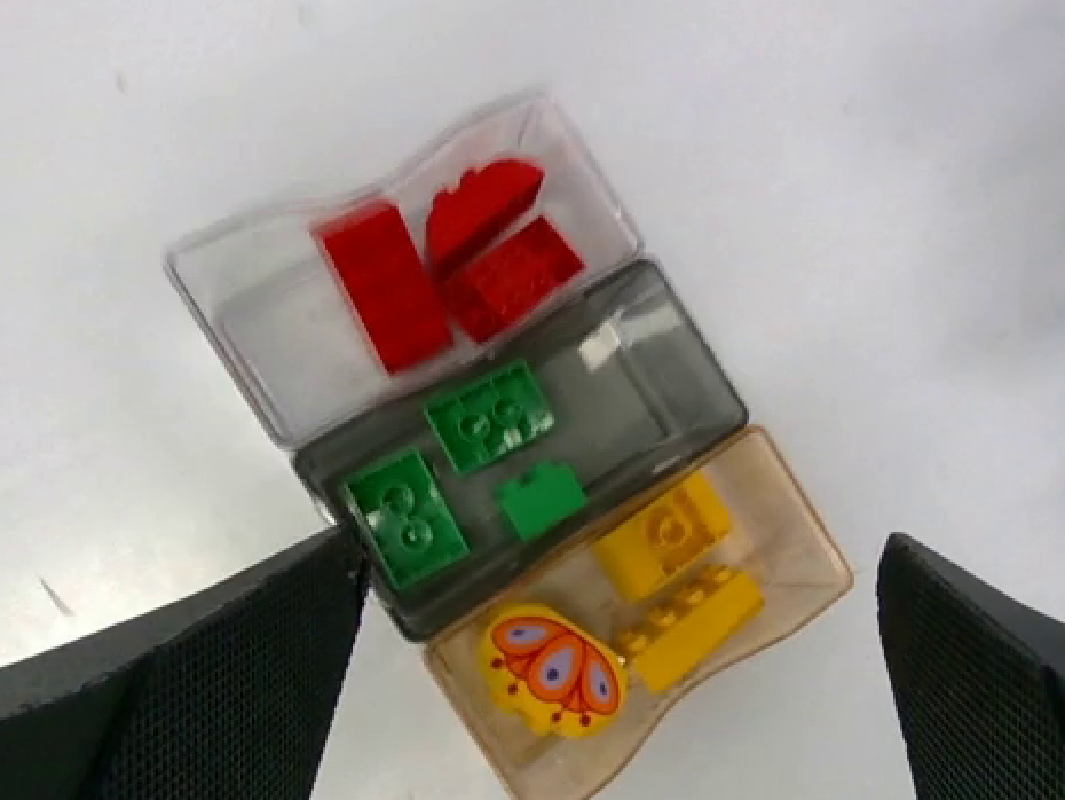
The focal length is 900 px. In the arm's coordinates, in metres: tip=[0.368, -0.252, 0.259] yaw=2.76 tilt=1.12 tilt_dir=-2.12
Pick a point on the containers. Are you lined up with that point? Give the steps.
Containers: at (644, 377)
Spot straight below the gripper: (461, 590)
Gap right in the image: about 0.083 m
Gap up in the image: about 0.102 m
Image right, in the arm's axes = (cos(yaw), sin(yaw)) = (cos(2.76), sin(2.76)) = (-0.928, 0.372)
Image up, in the arm's axes = (-sin(yaw), cos(yaw)) = (-0.372, -0.928)
Move = gap right * image right + gap up * image up = 0.083 * (-0.928, 0.372) + 0.102 * (-0.372, -0.928) = (-0.115, -0.064) m
New position = tip + move = (0.368, -0.252) + (-0.115, -0.064) = (0.253, -0.316) m
Length of the move = sqrt((-0.115)^2 + (-0.064)^2) = 0.132 m
Lined up (within 0.02 m)? 0.132 >= 0.02, so no
